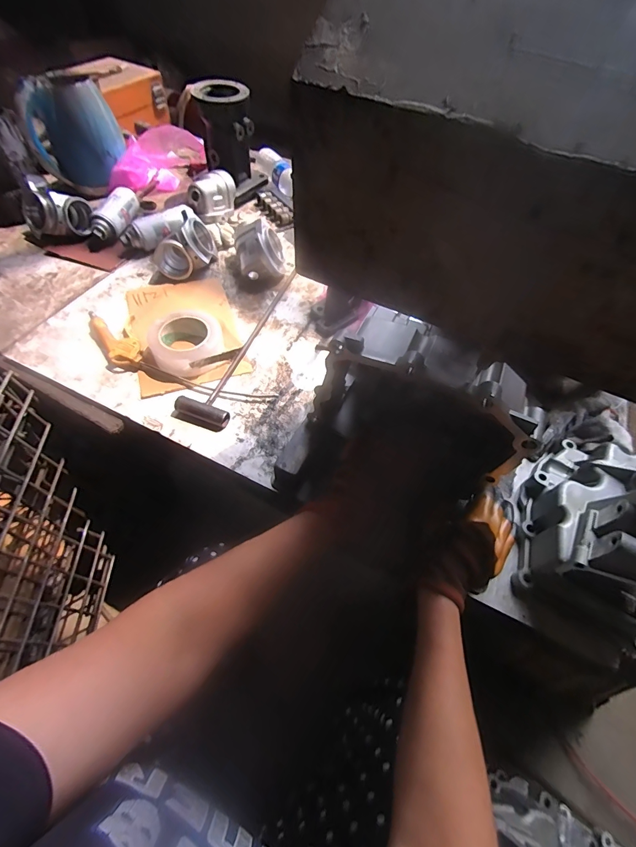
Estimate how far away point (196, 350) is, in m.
0.604
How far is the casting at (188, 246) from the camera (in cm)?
75.0
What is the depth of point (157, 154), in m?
0.919
